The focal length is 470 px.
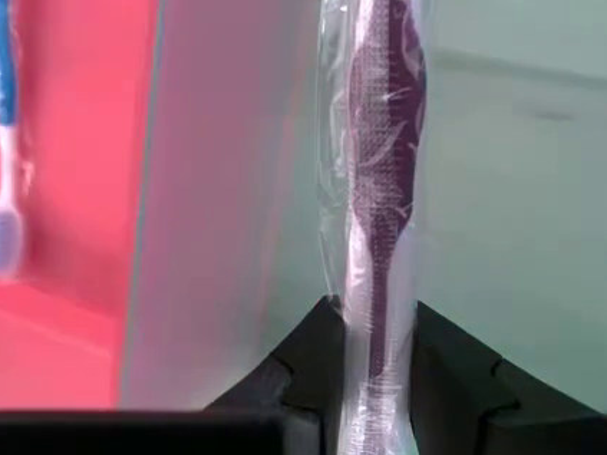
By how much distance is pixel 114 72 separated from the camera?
186mm

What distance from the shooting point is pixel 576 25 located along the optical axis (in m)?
0.128

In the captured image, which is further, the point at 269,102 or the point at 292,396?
the point at 269,102

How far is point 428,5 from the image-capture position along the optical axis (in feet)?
0.466

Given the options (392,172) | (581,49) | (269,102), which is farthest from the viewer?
(269,102)

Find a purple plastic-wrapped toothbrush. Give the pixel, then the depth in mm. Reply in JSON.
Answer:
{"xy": [375, 250], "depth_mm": 89}

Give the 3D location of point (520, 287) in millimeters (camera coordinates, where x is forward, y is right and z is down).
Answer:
(144, 69, 19)

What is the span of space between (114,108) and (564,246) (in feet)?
0.561

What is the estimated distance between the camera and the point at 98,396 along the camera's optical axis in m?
0.215

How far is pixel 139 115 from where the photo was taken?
185mm

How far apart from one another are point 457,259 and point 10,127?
191mm

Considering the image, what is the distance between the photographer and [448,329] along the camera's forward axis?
0.085 meters

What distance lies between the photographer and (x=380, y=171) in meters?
0.089

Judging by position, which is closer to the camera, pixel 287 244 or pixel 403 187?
pixel 403 187

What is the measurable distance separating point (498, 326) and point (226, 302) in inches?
3.96

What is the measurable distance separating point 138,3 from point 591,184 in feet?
0.553

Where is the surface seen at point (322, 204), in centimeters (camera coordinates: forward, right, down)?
(16.4, 0.7, -0.8)

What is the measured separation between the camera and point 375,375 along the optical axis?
0.299 feet
